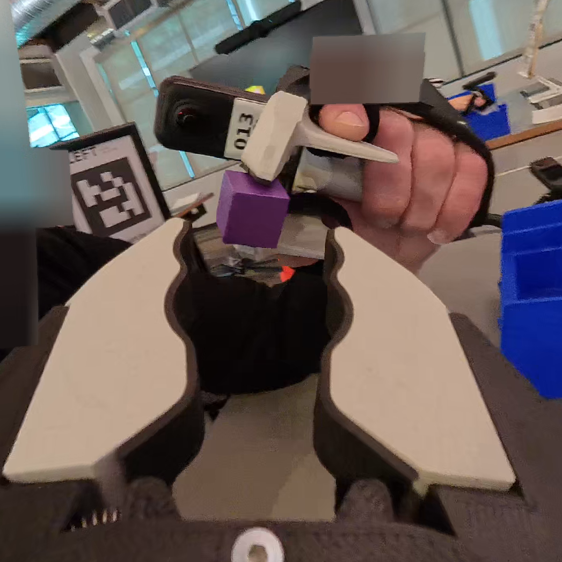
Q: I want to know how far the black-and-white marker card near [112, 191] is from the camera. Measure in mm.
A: 935mm
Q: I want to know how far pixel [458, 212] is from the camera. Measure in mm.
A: 224mm
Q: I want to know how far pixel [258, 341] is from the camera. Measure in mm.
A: 514mm
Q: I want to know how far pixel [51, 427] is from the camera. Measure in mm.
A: 68mm
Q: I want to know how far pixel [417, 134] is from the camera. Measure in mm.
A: 221mm
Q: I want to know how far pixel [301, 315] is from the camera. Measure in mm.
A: 503mm
